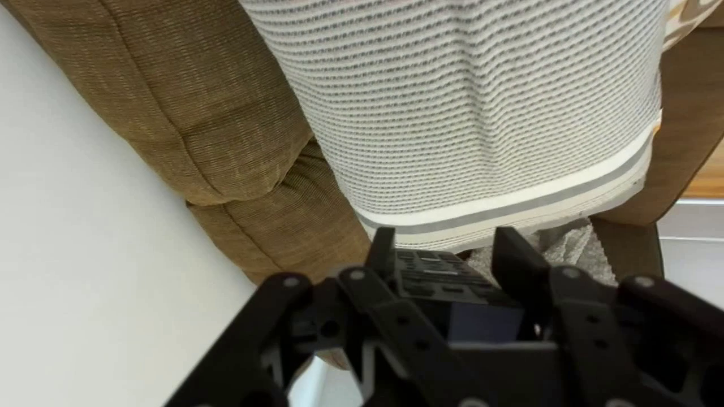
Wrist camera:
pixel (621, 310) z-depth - 115 millimeters
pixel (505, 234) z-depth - 162 millimeters
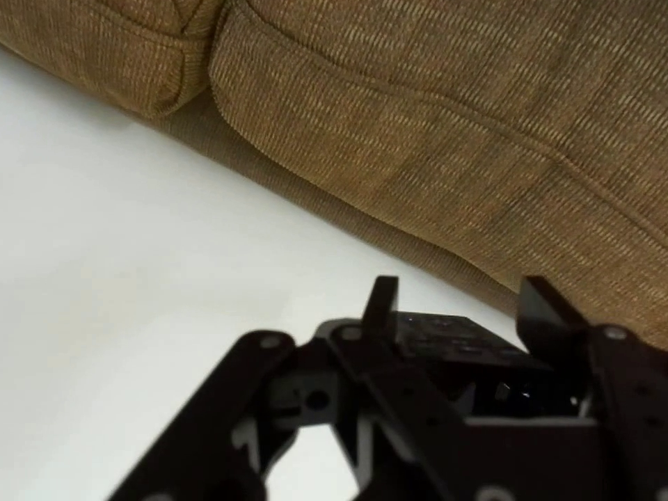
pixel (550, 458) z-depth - 85 millimeters
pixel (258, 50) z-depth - 349 millimeters
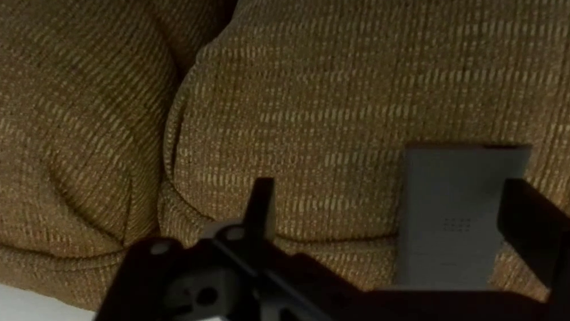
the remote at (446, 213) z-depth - 178 millimeters
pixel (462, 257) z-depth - 191 millimeters
